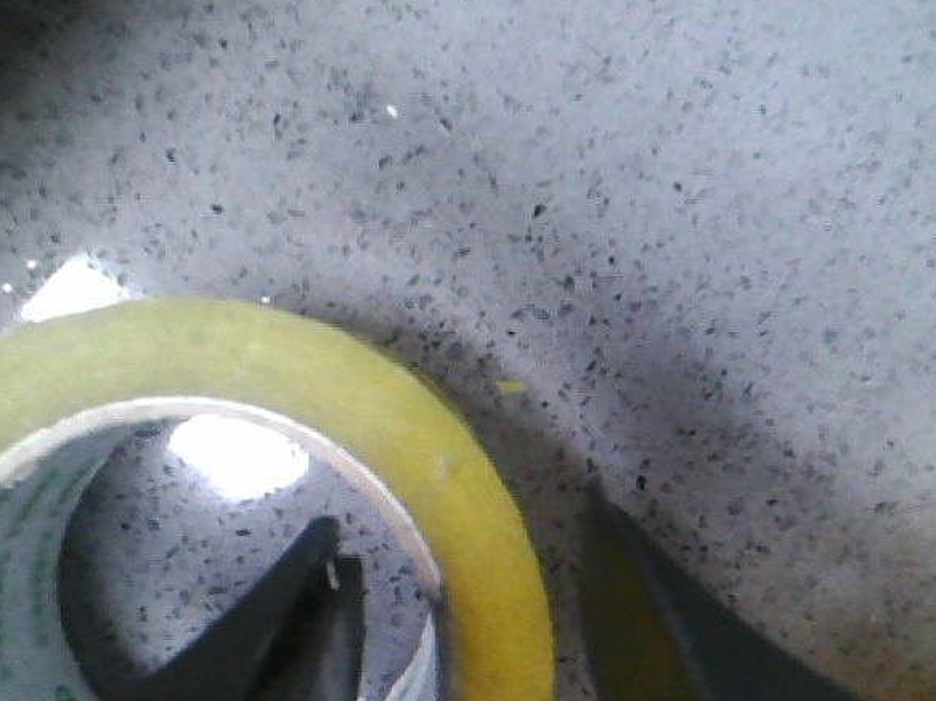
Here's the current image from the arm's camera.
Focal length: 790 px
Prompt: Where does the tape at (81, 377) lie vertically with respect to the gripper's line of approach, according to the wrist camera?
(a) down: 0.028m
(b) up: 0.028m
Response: (b) up: 0.028m

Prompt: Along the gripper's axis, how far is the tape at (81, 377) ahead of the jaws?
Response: 0.007m

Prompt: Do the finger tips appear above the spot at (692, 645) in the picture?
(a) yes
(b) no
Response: (a) yes

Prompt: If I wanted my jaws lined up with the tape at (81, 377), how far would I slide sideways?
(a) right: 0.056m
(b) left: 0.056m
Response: (b) left: 0.056m

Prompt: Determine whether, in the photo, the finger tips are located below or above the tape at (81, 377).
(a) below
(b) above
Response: (a) below

